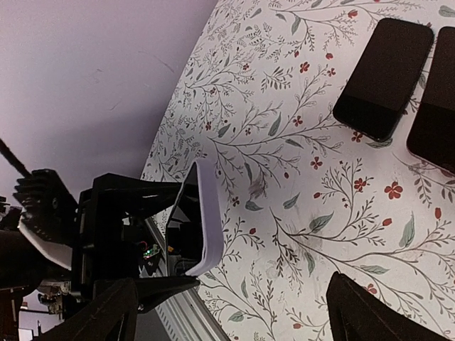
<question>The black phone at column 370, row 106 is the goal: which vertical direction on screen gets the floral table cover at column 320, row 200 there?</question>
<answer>up</answer>
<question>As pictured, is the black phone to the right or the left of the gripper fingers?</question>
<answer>right</answer>
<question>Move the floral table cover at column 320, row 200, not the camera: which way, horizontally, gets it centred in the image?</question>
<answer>left</answer>
